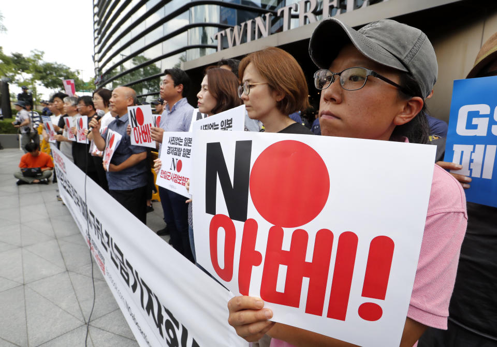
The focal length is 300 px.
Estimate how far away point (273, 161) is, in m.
0.479
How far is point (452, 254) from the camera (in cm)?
45.2
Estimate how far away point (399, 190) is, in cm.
42.4
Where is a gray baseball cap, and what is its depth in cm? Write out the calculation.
Location: (378, 47)
Endpoints: (312, 33), (435, 59)
Size in the image = √((435 - 312)² + (59 - 33)²) = 126 px
True size ≈ 21.6 cm
Depth = focal length · true size / size in the image = 300 · 21.6 / 126 = 51.4 cm
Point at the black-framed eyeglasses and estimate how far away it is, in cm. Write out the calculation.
Location: (349, 78)
Endpoints: (314, 77), (403, 87)
Size in the image = √((403 - 314)² + (87 - 77)²) = 90 px
True size ≈ 16.0 cm
Depth = focal length · true size / size in the image = 300 · 16.0 / 90 = 53.3 cm
